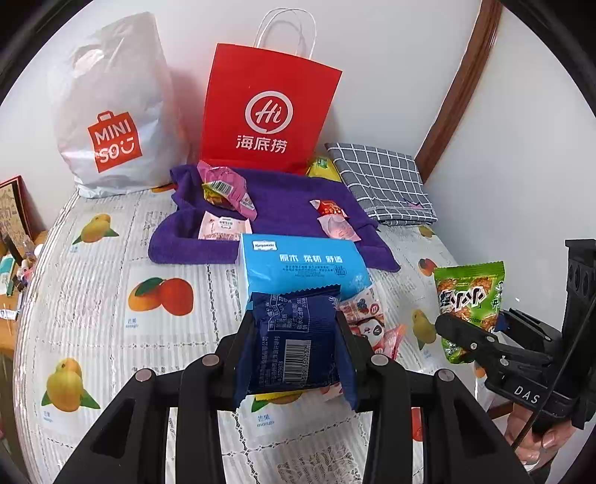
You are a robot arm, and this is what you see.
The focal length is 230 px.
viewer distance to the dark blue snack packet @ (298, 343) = 4.1 inches.
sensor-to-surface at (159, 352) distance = 7.6 inches.
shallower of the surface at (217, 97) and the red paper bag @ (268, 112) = The surface at (217, 97).
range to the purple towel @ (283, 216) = 15.6 inches.
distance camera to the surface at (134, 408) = 1.8 inches.
